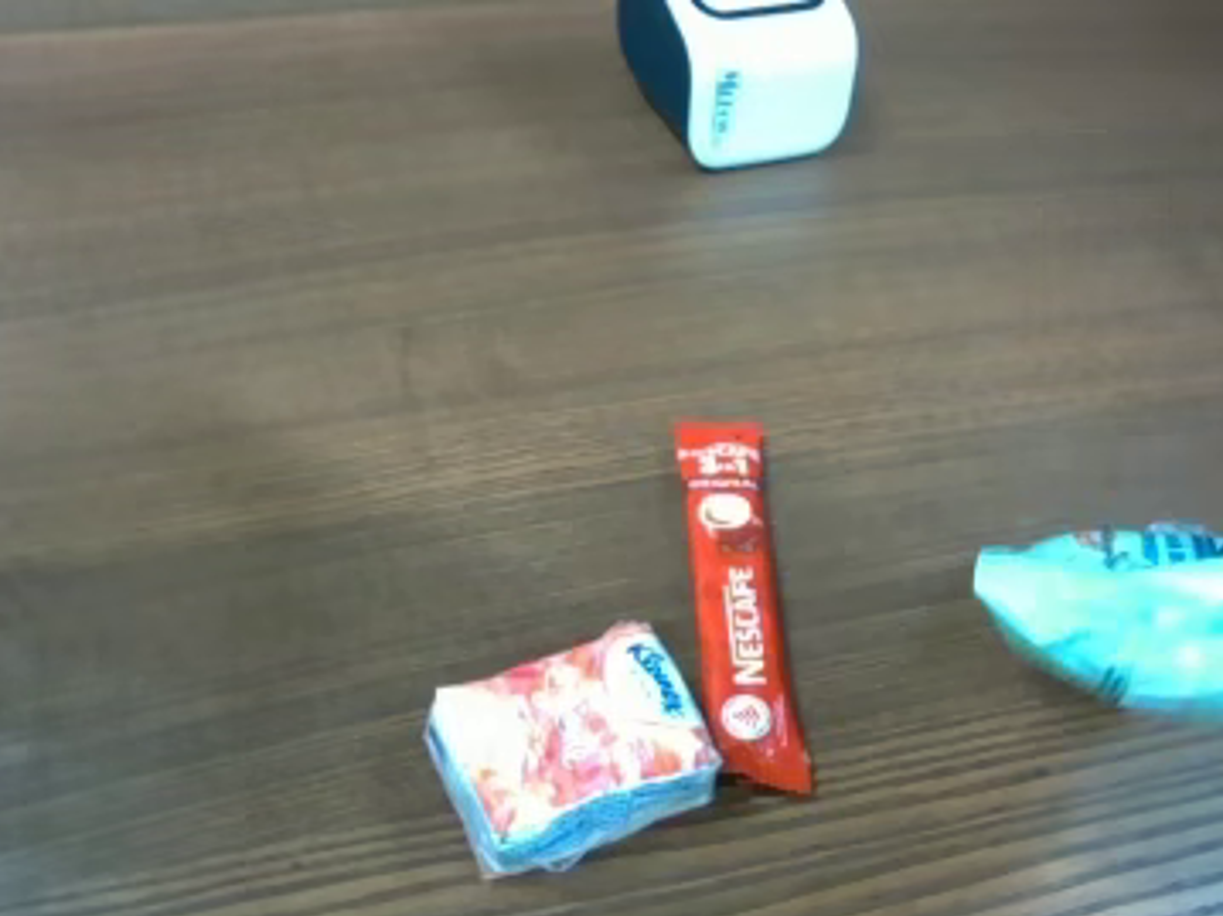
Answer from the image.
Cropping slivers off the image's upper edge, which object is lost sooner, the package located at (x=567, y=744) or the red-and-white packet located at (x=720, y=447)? The red-and-white packet
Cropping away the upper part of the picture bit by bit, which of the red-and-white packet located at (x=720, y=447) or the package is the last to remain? The package
